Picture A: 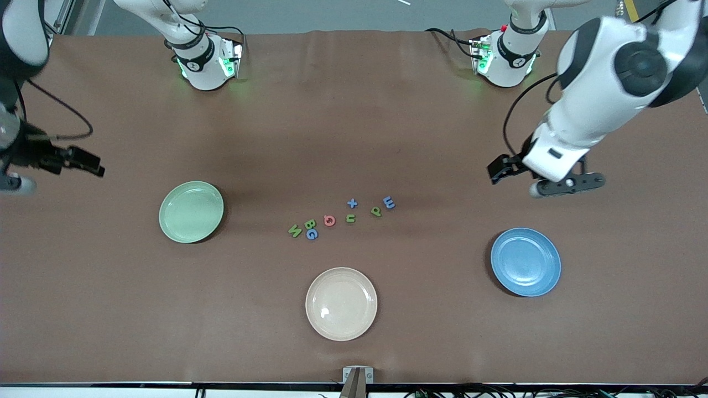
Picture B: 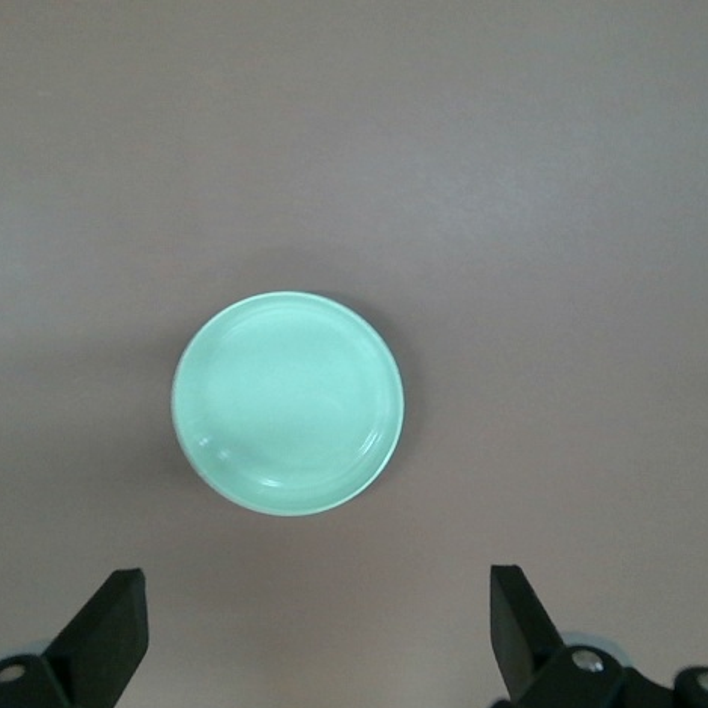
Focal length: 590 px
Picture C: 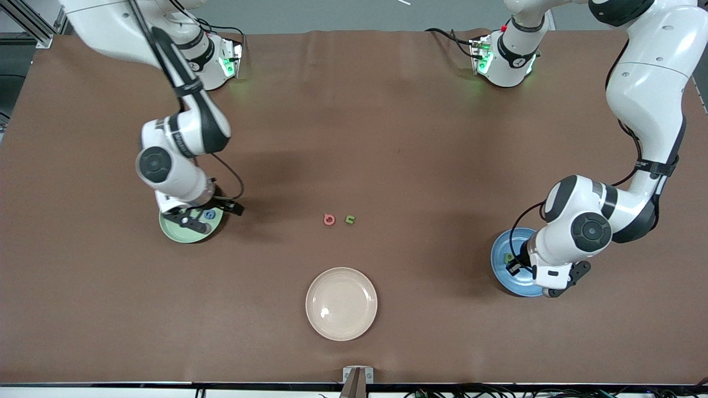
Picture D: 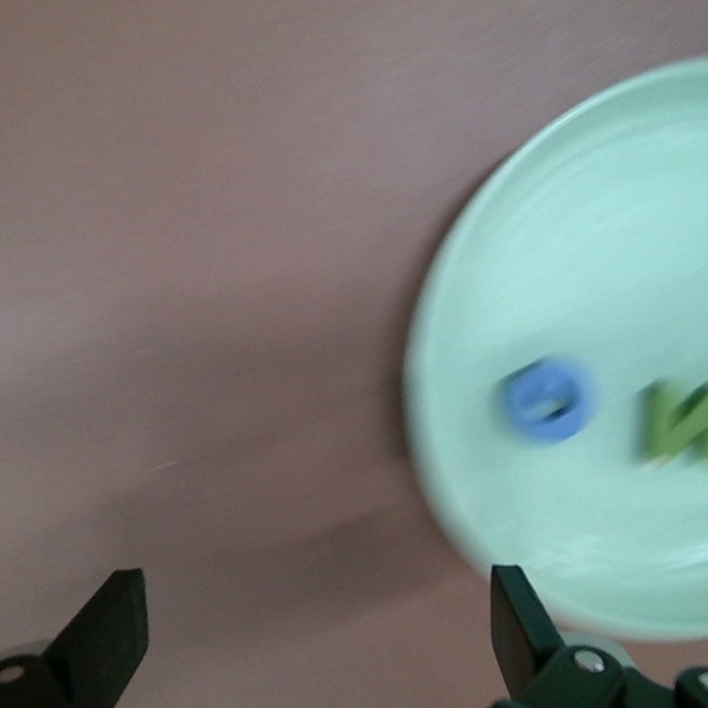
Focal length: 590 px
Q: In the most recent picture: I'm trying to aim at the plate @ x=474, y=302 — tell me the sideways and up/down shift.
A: 5 centimetres right, 8 centimetres up.
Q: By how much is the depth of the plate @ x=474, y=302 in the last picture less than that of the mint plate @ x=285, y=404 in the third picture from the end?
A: 32 centimetres.
